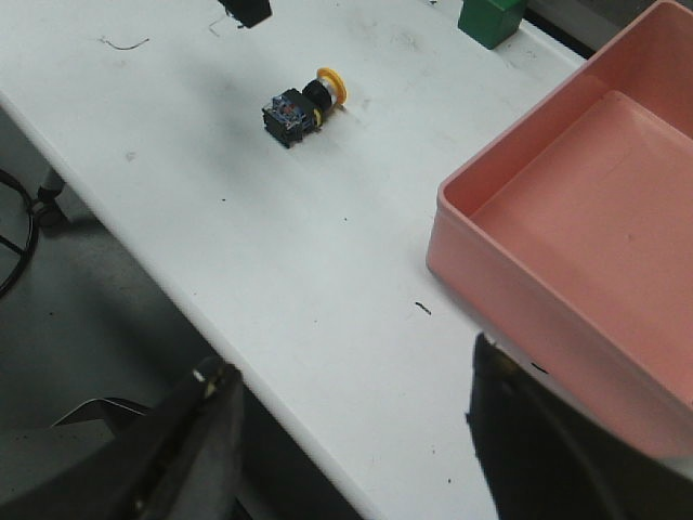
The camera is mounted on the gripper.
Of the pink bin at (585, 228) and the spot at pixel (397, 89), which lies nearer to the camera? The pink bin at (585, 228).
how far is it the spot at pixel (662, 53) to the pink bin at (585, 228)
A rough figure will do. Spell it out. Seven inches.
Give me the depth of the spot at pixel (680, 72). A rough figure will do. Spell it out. Nineteen inches.
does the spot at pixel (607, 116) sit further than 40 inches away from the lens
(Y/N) N.
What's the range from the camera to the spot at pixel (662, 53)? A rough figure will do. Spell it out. Twenty inches.
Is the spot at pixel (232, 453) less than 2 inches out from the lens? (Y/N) N.
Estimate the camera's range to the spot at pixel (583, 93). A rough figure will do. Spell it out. Nineteen inches.
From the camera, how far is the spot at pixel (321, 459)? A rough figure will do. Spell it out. Fifteen inches.
